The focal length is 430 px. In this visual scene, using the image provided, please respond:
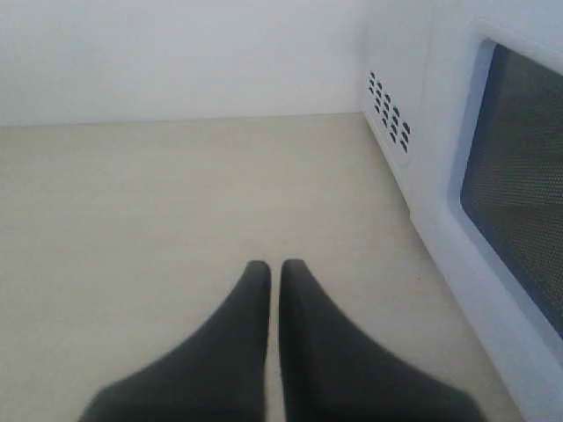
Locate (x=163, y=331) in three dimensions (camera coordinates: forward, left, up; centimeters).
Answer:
(33.1, 8.9, -10.7)

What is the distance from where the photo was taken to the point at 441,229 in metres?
0.35

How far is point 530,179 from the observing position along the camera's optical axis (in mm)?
246

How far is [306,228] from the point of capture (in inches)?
16.78

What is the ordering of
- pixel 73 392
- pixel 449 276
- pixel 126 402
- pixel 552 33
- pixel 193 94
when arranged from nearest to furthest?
pixel 126 402, pixel 552 33, pixel 73 392, pixel 449 276, pixel 193 94

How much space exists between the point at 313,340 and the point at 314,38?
0.54 meters

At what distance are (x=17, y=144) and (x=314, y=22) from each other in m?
0.44

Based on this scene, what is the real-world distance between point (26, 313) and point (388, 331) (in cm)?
28.6

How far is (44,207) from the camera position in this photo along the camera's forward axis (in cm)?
47.7

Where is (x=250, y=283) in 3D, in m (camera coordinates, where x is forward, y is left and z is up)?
(0.100, 0.007, -0.021)

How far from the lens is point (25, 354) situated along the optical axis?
12.62 inches

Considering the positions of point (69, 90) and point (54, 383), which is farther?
point (69, 90)

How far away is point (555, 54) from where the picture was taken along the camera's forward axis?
20.3 cm

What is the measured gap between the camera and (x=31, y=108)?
0.61 metres

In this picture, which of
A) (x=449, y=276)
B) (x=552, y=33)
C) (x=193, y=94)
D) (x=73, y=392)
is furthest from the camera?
(x=193, y=94)

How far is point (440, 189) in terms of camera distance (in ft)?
1.14

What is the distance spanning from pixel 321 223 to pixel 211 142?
22.8cm

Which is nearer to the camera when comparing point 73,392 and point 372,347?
point 372,347

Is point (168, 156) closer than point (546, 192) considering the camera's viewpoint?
No

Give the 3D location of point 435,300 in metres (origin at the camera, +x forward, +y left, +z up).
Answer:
(0.343, -0.123, -0.086)

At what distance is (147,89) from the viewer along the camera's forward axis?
598 mm

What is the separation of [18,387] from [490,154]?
352 mm
